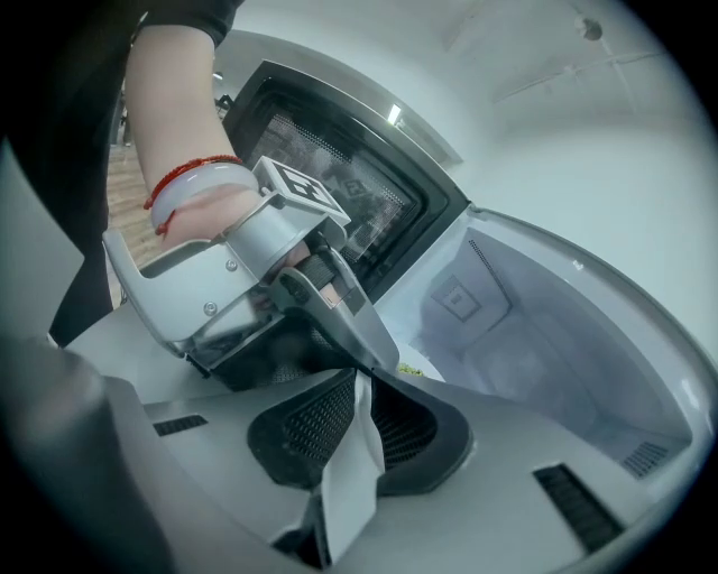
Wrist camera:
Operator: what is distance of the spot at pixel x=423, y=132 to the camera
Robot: Looks like 209.4 centimeters.
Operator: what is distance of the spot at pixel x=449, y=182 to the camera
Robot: Looks like 17.3 centimeters.
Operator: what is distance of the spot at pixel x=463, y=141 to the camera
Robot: Looks like 148.4 centimeters.
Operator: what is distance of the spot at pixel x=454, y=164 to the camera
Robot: Looks like 179.4 centimeters.
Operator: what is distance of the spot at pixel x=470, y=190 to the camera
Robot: Looks like 153.2 centimeters.
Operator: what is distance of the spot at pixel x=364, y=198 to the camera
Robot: Looks like 20.4 centimeters.
